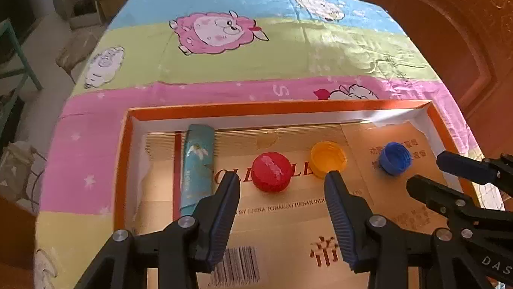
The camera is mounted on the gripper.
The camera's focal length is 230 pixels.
Considering the gripper fingers open to 0.049m, is the round red plastic bottle cap located at (272, 171) too wide to fit between them?
no
With respect to the picture, does the teal paper-wrapped tube head down or up to reach the shallow orange-rimmed cardboard tray located at (271, 106)?
up
Horizontally in the photo, is the path from the teal paper-wrapped tube to the upturned orange plastic cap located at (328, 159) to the right or to the left?
right
For moving the shallow orange-rimmed cardboard tray located at (271, 106) to the upturned orange plastic cap located at (328, 159), state the direction in the image: up or down.
down
